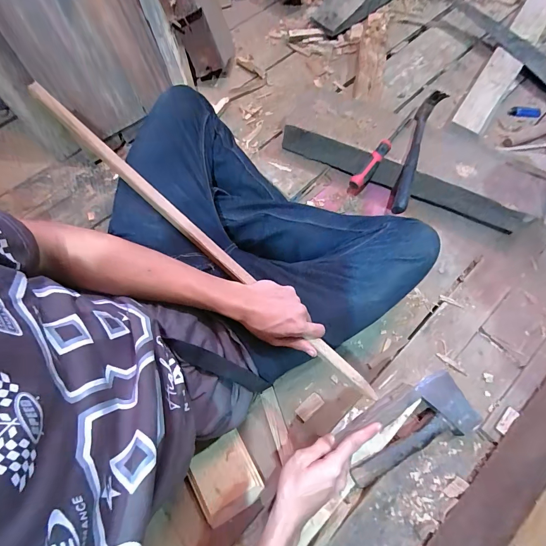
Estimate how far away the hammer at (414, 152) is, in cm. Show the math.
Edge pixels: (437, 90), (391, 212)
Actual span across the view ~ 27.0 cm
Span in the image = sqrt((437 - 391)**2 + (212 - 90)**2) = 130 px
Focal length ~ 320 px
Distance = focal length * actual span / span in the image = 320 * 27.0 / 130 = 66.5 cm
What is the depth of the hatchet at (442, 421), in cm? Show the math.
Edge pixels: (351, 476), (475, 410)
Actual span across the view ~ 25.5 cm
Span in the image = sqrt((475 - 351)**2 + (476 - 410)**2) = 140 px
Distance = focal length * actual span / span in the image = 320 * 25.5 / 140 = 58.3 cm
